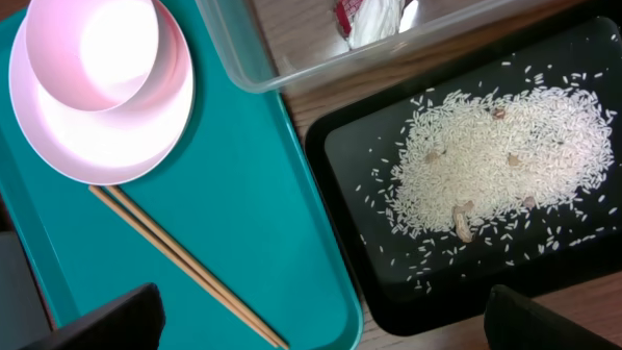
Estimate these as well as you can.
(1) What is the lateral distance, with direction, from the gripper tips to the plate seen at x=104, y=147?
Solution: Left: 21.5 cm.
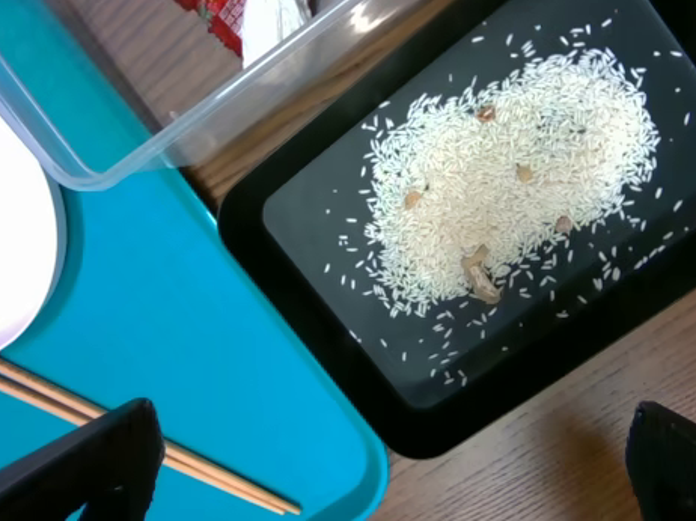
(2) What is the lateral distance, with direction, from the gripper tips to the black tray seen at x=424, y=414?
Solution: Right: 1.9 cm.
